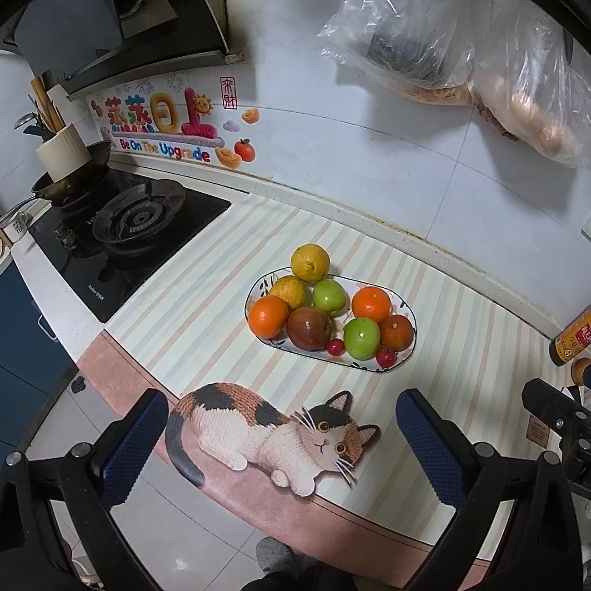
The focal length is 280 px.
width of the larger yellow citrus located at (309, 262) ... 6.2 cm
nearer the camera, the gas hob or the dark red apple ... The dark red apple
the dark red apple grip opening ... 6.7 cm
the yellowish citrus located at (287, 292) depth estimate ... 42.0 cm
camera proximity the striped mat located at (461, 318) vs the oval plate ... The oval plate
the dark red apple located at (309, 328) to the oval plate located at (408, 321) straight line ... 15.0 cm
